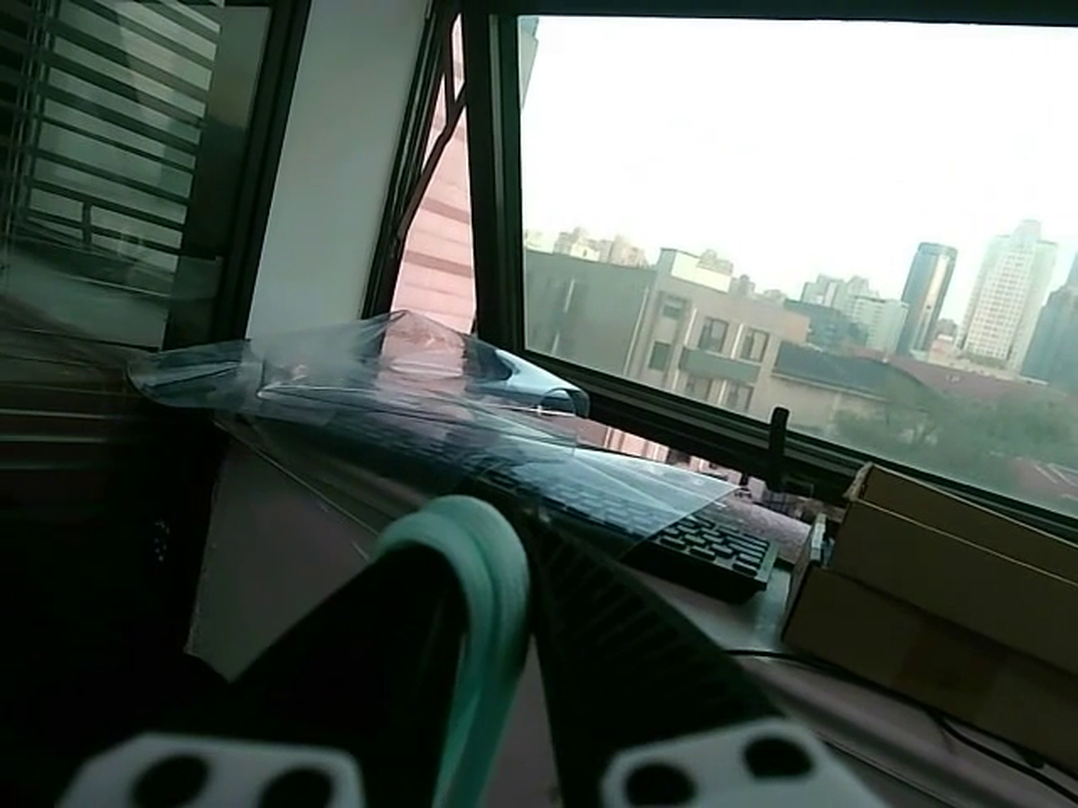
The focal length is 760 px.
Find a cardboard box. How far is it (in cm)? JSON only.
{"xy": [873, 635], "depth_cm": 42.4}
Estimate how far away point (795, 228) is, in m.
0.798
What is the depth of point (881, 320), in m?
0.770
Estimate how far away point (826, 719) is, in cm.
41.2
